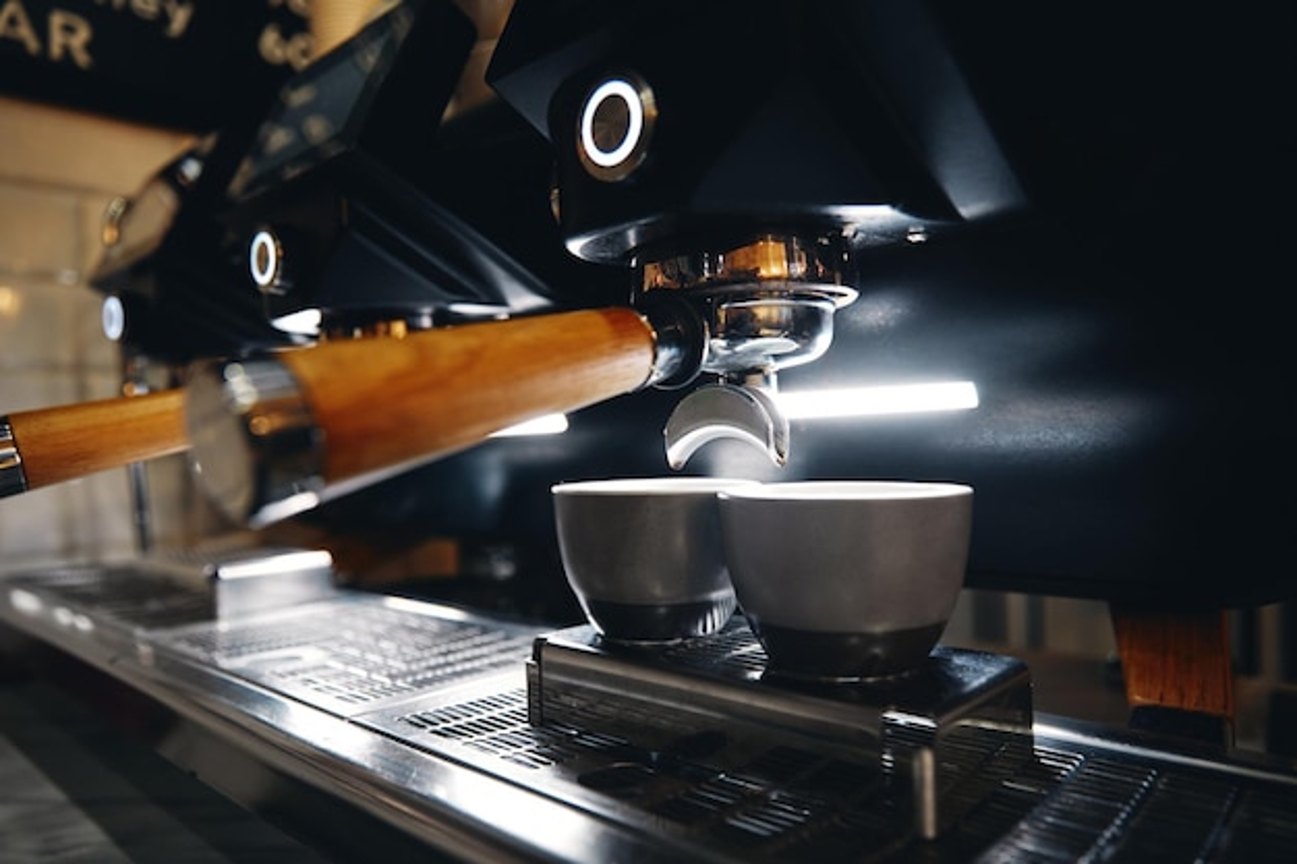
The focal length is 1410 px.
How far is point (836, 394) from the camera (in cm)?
60.9
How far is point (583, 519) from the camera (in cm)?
50.6
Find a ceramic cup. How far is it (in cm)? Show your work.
Position in the image: (846, 570)
Endpoints: (730, 572), (966, 566)
Size in pixels = √((966 − 730)² + (572 − 566)²) = 236 px
Real size ≈ 7.3 cm
Depth = focal length × real size ÷ size in pixels = 1410 × 7.3 ÷ 236 = 43.6 cm
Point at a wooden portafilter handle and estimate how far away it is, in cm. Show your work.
Position in the image: (411, 400)
Endpoints: (191, 454), (701, 330)
Size in pixels = √((701 − 191)² + (454 − 330)²) = 525 px
Real size ≈ 14.0 cm
Depth = focal length × real size ÷ size in pixels = 1410 × 14.0 ÷ 525 = 37.6 cm
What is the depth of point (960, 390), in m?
0.565
